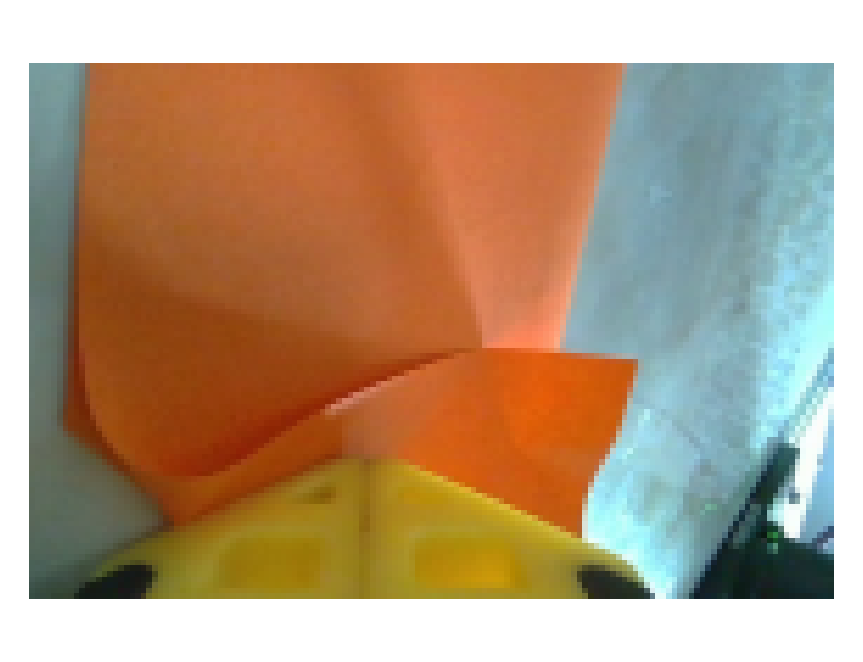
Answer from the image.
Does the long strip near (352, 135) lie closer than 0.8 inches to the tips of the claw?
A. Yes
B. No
B.
